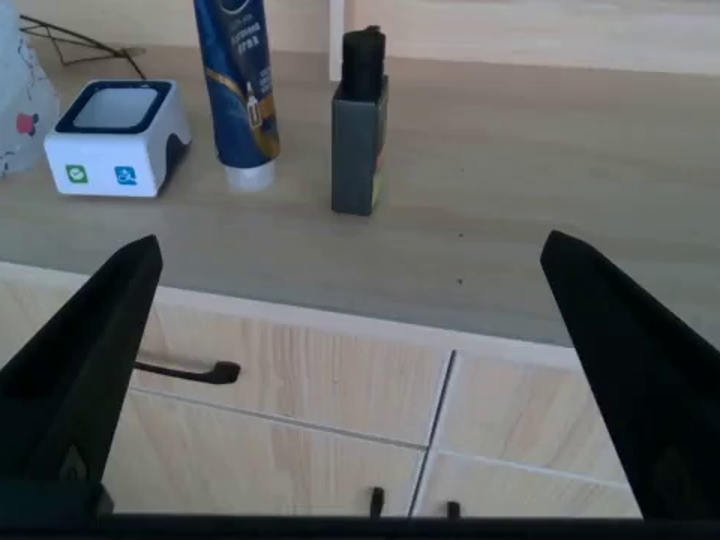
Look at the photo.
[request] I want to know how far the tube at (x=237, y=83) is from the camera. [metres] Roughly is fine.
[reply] 0.37
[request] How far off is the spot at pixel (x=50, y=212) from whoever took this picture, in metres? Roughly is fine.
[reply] 0.41
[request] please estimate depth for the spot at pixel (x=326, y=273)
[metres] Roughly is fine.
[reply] 0.36
